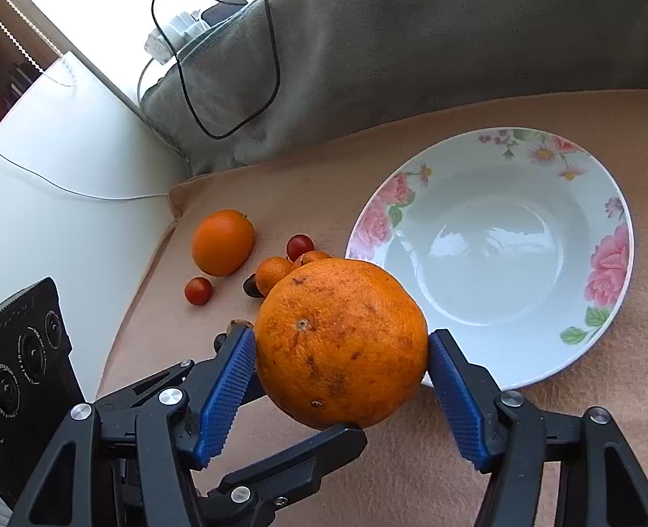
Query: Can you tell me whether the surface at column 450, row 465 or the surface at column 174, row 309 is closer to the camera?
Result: The surface at column 450, row 465.
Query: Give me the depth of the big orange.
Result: Estimated at 10.1 cm.
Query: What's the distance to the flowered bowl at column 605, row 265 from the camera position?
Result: About 11.9 cm from the camera.
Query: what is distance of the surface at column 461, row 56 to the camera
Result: It's about 20.8 cm away.
